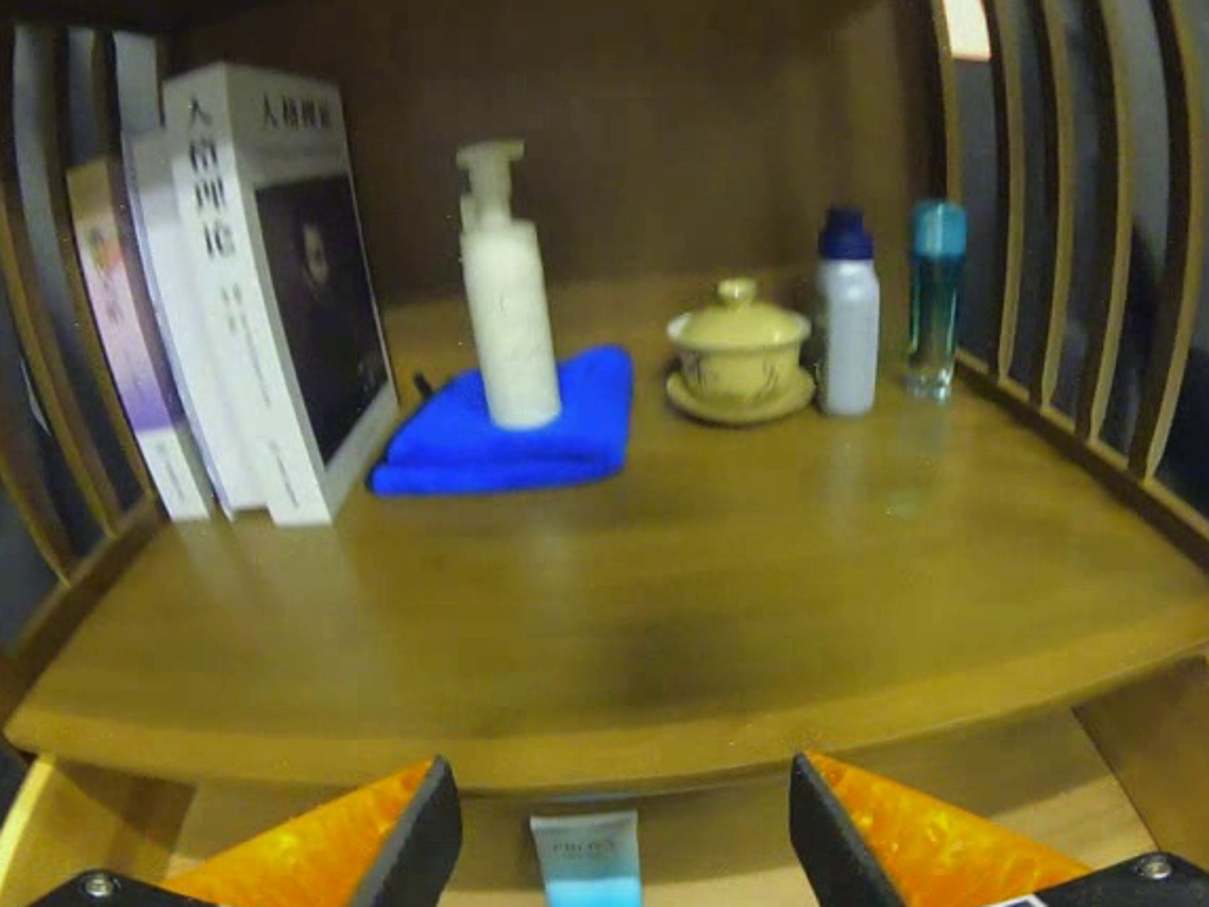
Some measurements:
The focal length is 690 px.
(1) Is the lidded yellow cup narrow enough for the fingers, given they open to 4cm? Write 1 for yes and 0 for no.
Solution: 0
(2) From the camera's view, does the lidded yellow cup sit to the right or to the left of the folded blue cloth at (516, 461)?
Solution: Right.
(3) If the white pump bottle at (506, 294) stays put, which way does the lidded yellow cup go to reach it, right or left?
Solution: Left.
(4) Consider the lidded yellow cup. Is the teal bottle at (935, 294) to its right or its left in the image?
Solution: Right.
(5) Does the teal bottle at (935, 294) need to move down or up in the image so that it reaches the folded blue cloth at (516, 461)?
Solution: Down.
